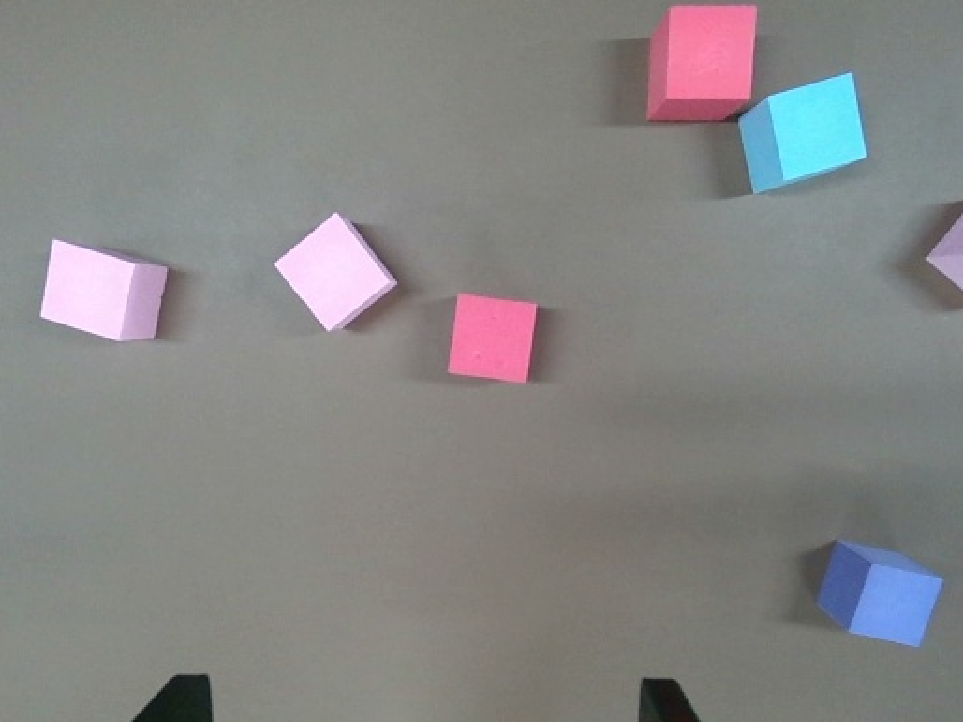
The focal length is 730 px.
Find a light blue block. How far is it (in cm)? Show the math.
Location: (804, 132)
Edge pixels: (790, 91), (815, 175)
Size in the image = √((815 - 790)² + (175 - 91)²) = 88 px
True size ≈ 6.1 cm
Distance from the camera = focal length · true size / size in the image = 730 · 6.1 / 88 = 50.6 cm
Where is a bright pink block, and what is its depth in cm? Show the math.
Location: (495, 329)
Edge pixels: (488, 377), (497, 299)
Size in the image = √((497 - 488)² + (377 - 299)²) = 79 px
True size ≈ 5.8 cm
Distance from the camera = focal length · true size / size in the image = 730 · 5.8 / 79 = 53.6 cm
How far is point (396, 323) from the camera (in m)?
0.602
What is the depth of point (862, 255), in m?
0.586
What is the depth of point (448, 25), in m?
0.559
